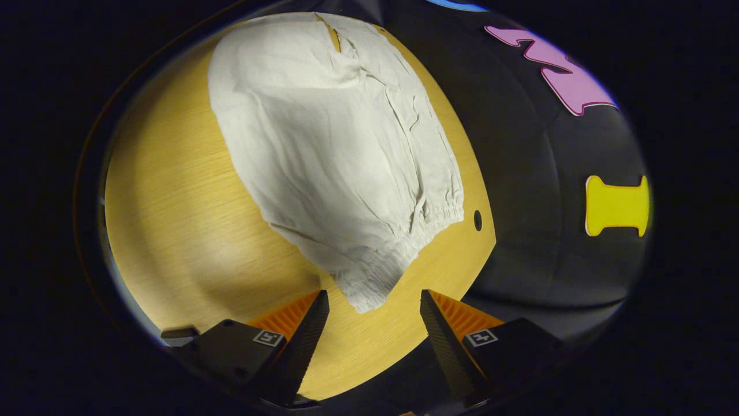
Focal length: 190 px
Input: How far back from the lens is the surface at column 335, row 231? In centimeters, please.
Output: Around 18.1 cm
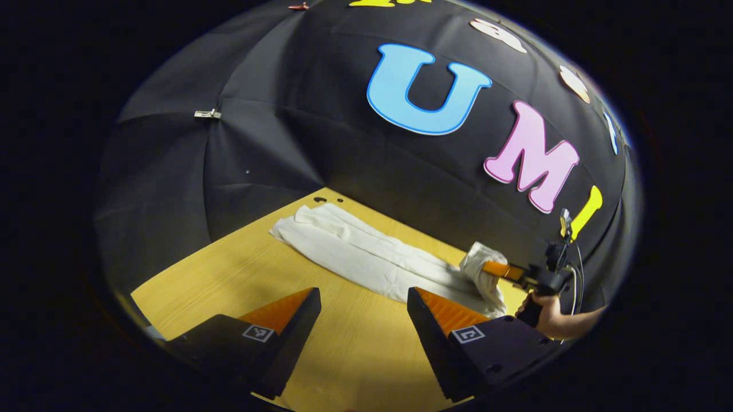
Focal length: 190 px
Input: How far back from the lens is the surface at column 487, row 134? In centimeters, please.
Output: Around 38.5 cm
